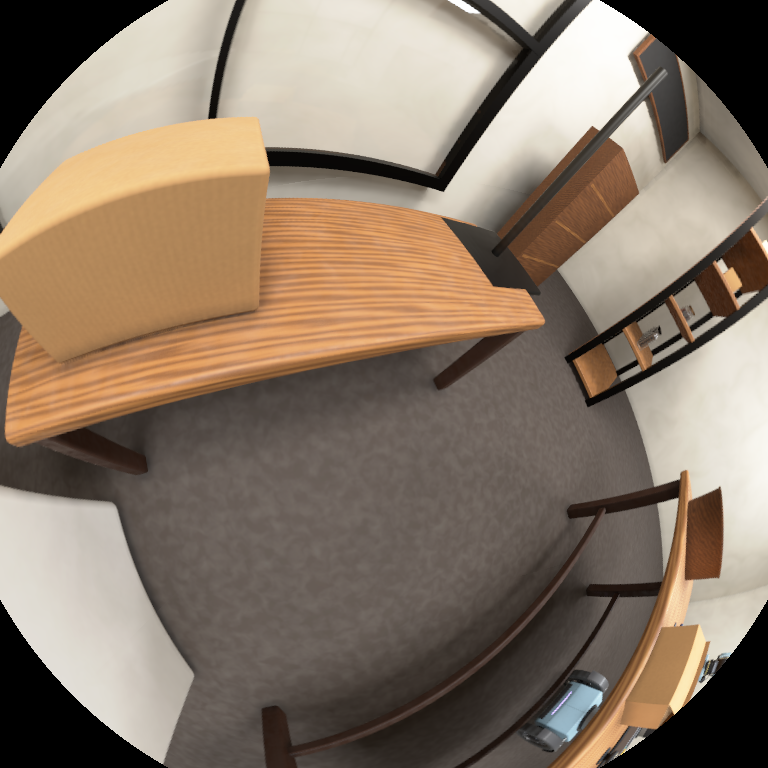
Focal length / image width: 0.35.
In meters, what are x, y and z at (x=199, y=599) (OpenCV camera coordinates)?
(-0.561, 0.656, 0.474)

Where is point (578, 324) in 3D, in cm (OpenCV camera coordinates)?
(209.6, -64.1, 227.8)

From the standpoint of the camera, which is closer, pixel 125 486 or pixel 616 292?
pixel 125 486

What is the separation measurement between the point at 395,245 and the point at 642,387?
3.489 m

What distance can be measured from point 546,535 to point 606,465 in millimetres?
1053

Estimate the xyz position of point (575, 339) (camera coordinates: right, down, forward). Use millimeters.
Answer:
(1832, -426, 2057)

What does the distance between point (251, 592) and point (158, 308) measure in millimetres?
802

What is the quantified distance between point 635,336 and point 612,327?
1.192 ft

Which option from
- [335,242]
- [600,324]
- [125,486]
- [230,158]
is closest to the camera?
[230,158]

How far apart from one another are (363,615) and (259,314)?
92.2 cm

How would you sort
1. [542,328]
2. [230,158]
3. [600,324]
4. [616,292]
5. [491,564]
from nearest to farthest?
[230,158]
[491,564]
[542,328]
[616,292]
[600,324]

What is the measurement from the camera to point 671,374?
1744 mm

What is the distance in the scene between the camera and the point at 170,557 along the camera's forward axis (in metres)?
0.495

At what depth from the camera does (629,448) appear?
1853 mm

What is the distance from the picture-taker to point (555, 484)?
119.8cm

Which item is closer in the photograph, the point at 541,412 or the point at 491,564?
the point at 491,564

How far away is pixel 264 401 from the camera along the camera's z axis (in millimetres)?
829

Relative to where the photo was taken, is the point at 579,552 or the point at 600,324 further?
the point at 600,324

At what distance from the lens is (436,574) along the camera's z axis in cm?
78.9

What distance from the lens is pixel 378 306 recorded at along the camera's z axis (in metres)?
0.438

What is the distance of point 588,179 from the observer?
2.655 feet

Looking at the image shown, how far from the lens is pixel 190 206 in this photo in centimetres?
15.7

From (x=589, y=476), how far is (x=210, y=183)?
7.027 ft
